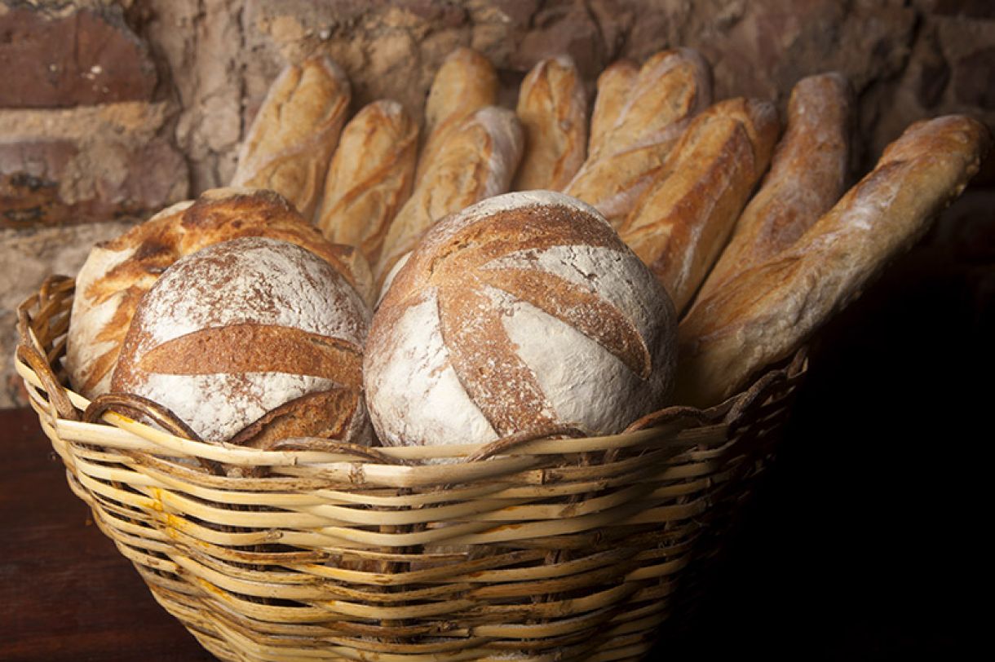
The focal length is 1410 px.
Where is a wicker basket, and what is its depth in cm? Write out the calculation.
Location: (410, 527)
Edges: (70, 485), (720, 539)
Span in pixels = sqrt((720 - 70)^2 + (539 - 485)^2) = 652 px
True span: about 38.8 cm
Distance from the camera = focal length * true span / span in pixels = 1410 * 38.8 / 652 = 83.9 cm
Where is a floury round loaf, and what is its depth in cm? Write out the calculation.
Location: (519, 328)
Edges: (366, 361), (668, 298)
Span in pixels = sqrt((668 - 366)^2 + (361 - 298)^2) = 309 px
True span: about 19.0 cm
Distance from the camera = focal length * true span / span in pixels = 1410 * 19.0 / 309 = 86.7 cm
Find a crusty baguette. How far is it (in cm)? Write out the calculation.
Location: (794, 178)
Edges: (706, 297), (846, 78)
Span in pixels = sqrt((846 - 706)^2 + (297 - 78)^2) = 260 px
True span: about 21.6 cm
Distance from the camera = focal length * true span / span in pixels = 1410 * 21.6 / 260 = 117.1 cm
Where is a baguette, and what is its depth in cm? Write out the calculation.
Location: (827, 262)
Edges: (678, 399), (982, 125)
Span in pixels = sqrt((982 - 678)^2 + (399 - 125)^2) = 409 px
True span: about 29.8 cm
Distance from the camera = focal length * true span / span in pixels = 1410 * 29.8 / 409 = 102.7 cm
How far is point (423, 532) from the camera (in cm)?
80.3
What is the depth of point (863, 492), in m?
1.132
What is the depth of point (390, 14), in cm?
136.1
